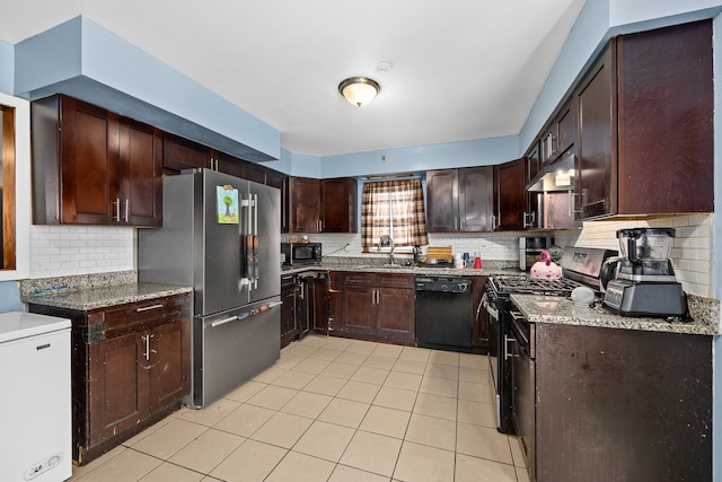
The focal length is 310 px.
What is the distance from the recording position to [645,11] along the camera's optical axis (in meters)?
1.36

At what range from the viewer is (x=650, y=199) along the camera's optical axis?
1.42 metres

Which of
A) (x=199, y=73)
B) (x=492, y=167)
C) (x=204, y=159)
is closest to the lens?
(x=199, y=73)

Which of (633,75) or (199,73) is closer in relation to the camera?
(633,75)

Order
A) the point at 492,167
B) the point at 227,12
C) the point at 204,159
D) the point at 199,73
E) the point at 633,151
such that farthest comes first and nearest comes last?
the point at 492,167, the point at 204,159, the point at 199,73, the point at 227,12, the point at 633,151

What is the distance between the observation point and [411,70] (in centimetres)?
237

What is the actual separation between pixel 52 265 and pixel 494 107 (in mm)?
3839

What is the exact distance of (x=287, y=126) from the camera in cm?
350

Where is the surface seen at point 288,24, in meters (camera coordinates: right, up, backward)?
(-0.43, 1.28, -1.85)

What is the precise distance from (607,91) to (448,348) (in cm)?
295

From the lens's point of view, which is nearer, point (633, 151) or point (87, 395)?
point (633, 151)

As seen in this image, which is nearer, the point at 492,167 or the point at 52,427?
the point at 52,427

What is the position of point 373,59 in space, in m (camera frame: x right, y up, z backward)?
(0.09, 1.29, -2.22)

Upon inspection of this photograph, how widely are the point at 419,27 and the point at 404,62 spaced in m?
0.37

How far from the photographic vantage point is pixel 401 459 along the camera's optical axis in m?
1.88

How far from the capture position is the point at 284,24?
72.9 inches

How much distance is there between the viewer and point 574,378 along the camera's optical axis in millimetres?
1505

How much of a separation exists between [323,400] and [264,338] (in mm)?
875

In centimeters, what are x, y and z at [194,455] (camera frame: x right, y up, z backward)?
(-101, -130, -191)

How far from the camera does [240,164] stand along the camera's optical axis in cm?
346

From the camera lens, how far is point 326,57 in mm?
2186

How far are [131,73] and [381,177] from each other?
10.5 feet

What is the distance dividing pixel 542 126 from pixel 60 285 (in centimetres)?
390
